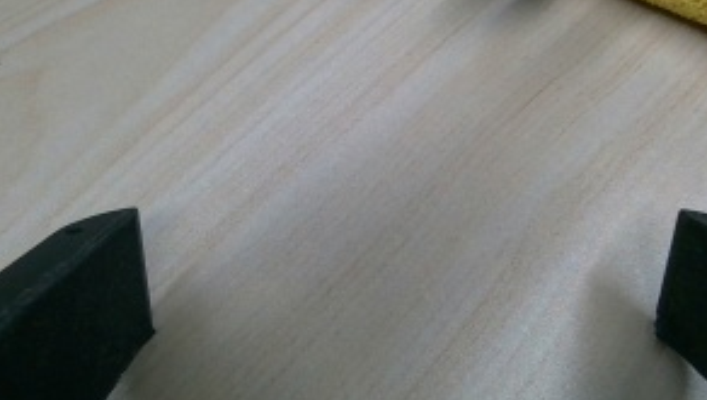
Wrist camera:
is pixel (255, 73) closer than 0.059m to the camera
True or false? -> False.
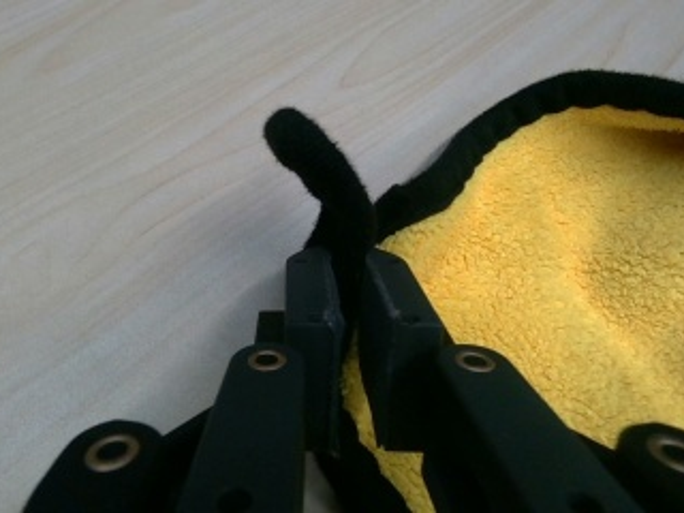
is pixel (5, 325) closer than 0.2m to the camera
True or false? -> True.
